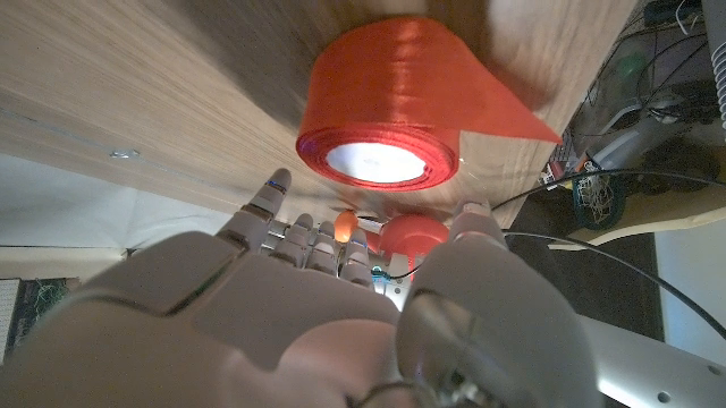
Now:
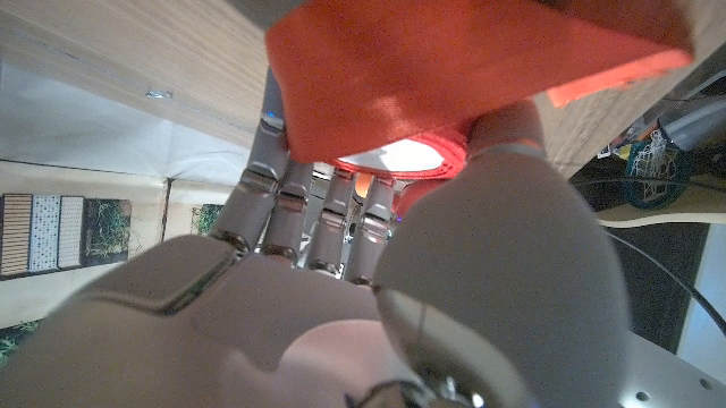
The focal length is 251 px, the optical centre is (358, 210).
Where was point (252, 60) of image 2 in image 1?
[227, 97]
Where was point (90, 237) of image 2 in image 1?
[22, 328]
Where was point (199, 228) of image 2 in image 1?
hidden
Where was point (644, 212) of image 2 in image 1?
[599, 232]
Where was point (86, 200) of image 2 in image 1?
[23, 282]
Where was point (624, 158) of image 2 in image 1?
[568, 187]
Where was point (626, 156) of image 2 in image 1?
[570, 186]
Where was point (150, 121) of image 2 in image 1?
[111, 190]
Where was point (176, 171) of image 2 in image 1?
[137, 241]
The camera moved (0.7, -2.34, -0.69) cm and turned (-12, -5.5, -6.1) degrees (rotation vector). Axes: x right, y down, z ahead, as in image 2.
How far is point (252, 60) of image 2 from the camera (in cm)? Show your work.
Match in image 1: (227, 97)
Lens distortion: small, but non-square pixels can throw off triangulation
Depth by eye ≈ 16.8 cm
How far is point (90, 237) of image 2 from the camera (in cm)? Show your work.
Match in image 1: (22, 328)
Lens distortion: small, but non-square pixels can throw off triangulation
Depth by eye ≈ 49.3 cm
